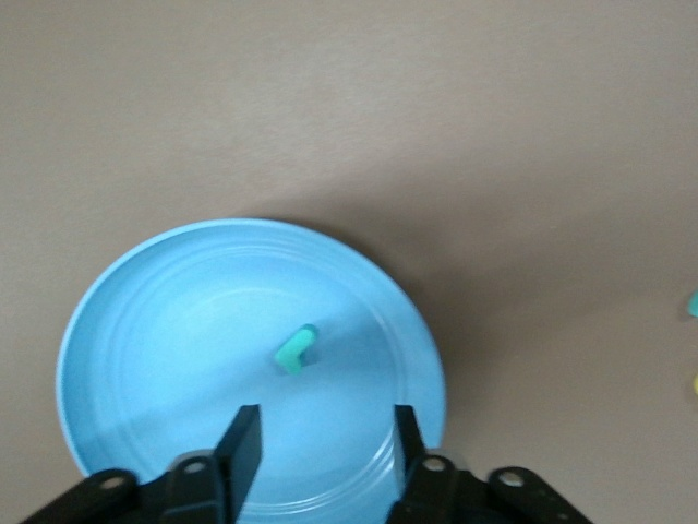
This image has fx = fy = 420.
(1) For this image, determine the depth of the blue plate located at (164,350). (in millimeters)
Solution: 226
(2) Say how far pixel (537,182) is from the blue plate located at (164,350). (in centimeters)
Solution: 21.5
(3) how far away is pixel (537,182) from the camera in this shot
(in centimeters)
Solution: 21.5
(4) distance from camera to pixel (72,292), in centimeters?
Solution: 22.8
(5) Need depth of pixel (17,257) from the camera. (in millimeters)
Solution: 224
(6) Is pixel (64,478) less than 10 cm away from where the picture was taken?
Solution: Nope.
